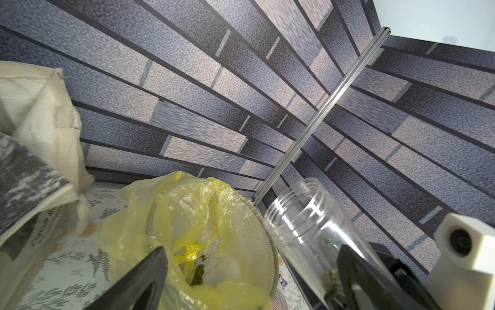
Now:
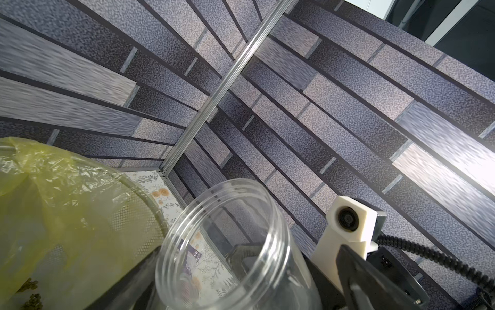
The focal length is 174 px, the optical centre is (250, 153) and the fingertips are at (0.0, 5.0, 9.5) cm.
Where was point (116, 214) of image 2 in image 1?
[244, 223]
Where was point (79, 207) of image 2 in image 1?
[230, 213]
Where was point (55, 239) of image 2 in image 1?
[218, 230]
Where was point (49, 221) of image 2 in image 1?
[218, 217]
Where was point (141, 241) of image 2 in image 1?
[257, 245]
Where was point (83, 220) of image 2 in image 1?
[230, 222]
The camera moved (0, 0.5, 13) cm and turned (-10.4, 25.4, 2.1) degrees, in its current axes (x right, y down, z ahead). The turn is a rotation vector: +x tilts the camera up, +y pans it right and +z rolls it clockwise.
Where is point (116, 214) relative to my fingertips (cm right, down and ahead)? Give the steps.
In image 1: (244, 223)
Lens distortion: small
Without the rotation = (244, 223) rotated by (10.4, -25.4, -2.1) degrees = (165, 196)
Disparity in x = 165 - 116 = 49 px
Pixels from centre = 165 - 250 = -85 px
Depth = (focal length * move right - pixels from centre * move ahead) / disparity = (174 * 0 - (-85) * 13) / 49 = (0 - (-1105)) / 49 = 1105 / 49 = 22.6 cm
Right of the camera ~ -17.5 cm
Down from the camera ~ 7.4 cm
From the fingertips = (right, down, depth) - fingertips = (-17.5, 7.4, 22.6) - (0.0, 5.0, 9.5) = (-17.5, 2.4, 13.1) cm
Is that point where the fingertips would close? no
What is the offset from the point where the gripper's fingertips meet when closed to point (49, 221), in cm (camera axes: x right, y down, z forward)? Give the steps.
In image 1: (218, 217)
Lens distortion: small
Without the rotation = (218, 217) rotated by (10.4, -25.4, -2.1) degrees = (131, 194)
Disparity in x = 131 - 49 = 82 px
Pixels from centre = 131 - 250 = -119 px
Depth = (focal length * move right - pixels from centre * move ahead) / disparity = (174 * 0 - (-119) * 13) / 82 = (0 - (-1547)) / 82 = 1547 / 82 = 18.9 cm
Right of the camera ~ -21.8 cm
Down from the camera ~ 6.8 cm
From the fingertips = (right, down, depth) - fingertips = (-21.8, 6.8, 18.9) - (0.0, 5.0, 9.5) = (-21.8, 1.8, 9.4) cm
Is that point where the fingertips would close? no
